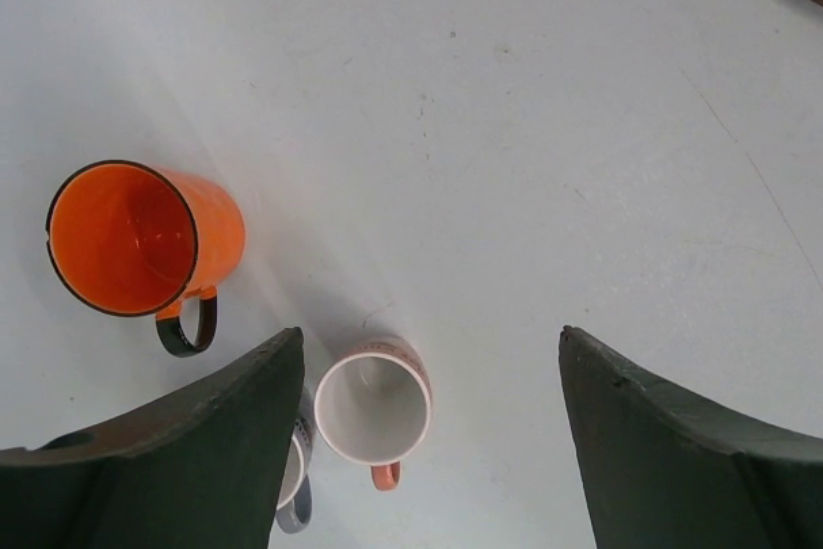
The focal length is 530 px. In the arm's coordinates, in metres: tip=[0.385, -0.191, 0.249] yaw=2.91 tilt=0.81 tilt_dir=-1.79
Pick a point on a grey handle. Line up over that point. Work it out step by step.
Grey handle: pixel (294, 521)
Where the gripper would land: (440, 277)
Error right in the image ~ -0.092 m
Error up in the image ~ -0.150 m
Image right, in the arm's axes = (cos(yaw), sin(yaw)) = (cos(2.91), sin(2.91)) = (-0.973, 0.230)
Image up, in the arm's axes = (-sin(yaw), cos(yaw)) = (-0.230, -0.973)
Move = error right * image right + error up * image up = -0.092 * (-0.973, 0.230) + (-0.150) * (-0.230, -0.973) = (0.124, 0.125) m
Target = tip + move = (0.385, -0.191) + (0.124, 0.125) = (0.509, -0.066) m
Distance to move = sqrt(0.124**2 + 0.125**2) = 0.176 m
Lined up before moving (within 0.02 m)? 0.176 >= 0.02, so no
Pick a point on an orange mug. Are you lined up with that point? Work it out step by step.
Orange mug: pixel (136, 239)
Where the gripper would land: (440, 277)
Error right in the image ~ -0.214 m
Error up in the image ~ 0.029 m
Image right, in the arm's axes = (cos(yaw), sin(yaw)) = (cos(2.91), sin(2.91)) = (-0.973, 0.230)
Image up, in the arm's axes = (-sin(yaw), cos(yaw)) = (-0.230, -0.973)
Move = error right * image right + error up * image up = -0.214 * (-0.973, 0.230) + 0.029 * (-0.230, -0.973) = (0.202, -0.077) m
Target = tip + move = (0.385, -0.191) + (0.202, -0.077) = (0.587, -0.268) m
Distance to move = sqrt(0.202**2 + (-0.077)**2) = 0.216 m
Lined up (within 0.02 m)? 0.216 >= 0.02, so no
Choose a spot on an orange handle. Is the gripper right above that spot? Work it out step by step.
Orange handle: pixel (387, 477)
Where the gripper would land: (440, 277)
Error right in the image ~ -0.032 m
Error up in the image ~ -0.120 m
Image right, in the arm's axes = (cos(yaw), sin(yaw)) = (cos(2.91), sin(2.91)) = (-0.973, 0.230)
Image up, in the arm's axes = (-sin(yaw), cos(yaw)) = (-0.230, -0.973)
Move = error right * image right + error up * image up = -0.032 * (-0.973, 0.230) + (-0.120) * (-0.230, -0.973) = (0.059, 0.109) m
Target = tip + move = (0.385, -0.191) + (0.059, 0.109) = (0.444, -0.082) m
Distance to move = sqrt(0.059**2 + 0.109**2) = 0.124 m
Lined up (within 0.02 m)? 0.124 >= 0.02, so no
